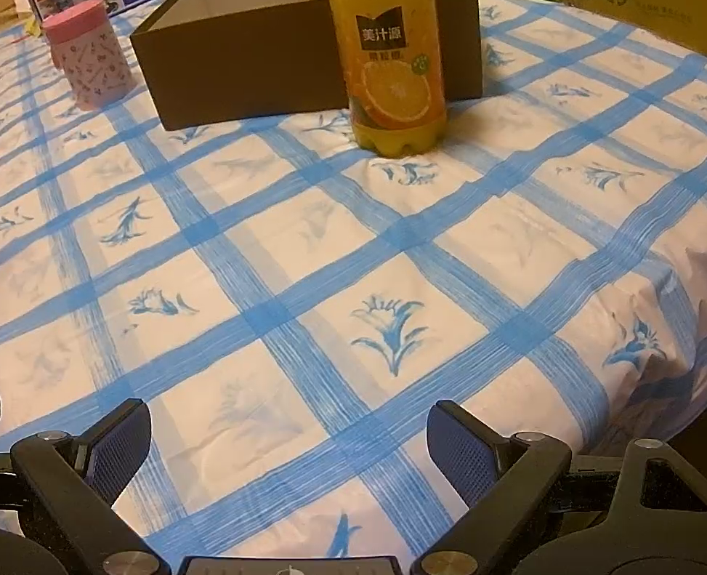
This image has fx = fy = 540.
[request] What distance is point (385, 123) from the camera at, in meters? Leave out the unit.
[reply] 0.445
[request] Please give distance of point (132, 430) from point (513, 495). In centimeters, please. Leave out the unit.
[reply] 9.1
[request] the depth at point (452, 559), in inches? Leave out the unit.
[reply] 2.6
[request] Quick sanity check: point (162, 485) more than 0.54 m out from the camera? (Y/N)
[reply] N
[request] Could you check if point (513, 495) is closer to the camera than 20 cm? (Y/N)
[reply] Y
